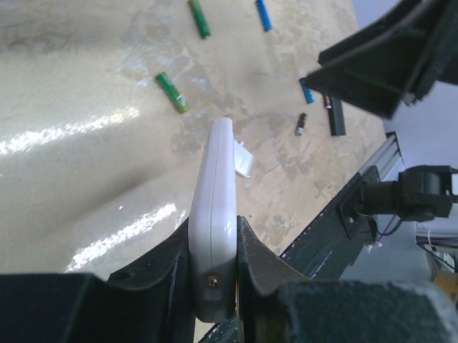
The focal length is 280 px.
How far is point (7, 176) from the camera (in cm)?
18.6
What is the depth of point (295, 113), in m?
0.431
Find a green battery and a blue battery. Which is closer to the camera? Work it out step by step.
Green battery: at (179, 100), depth: about 27.6 cm
Blue battery: at (266, 24), depth: about 39.3 cm
Depths: 27.6 < 39.3
Closer to the camera: green battery
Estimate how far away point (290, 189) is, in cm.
40.3
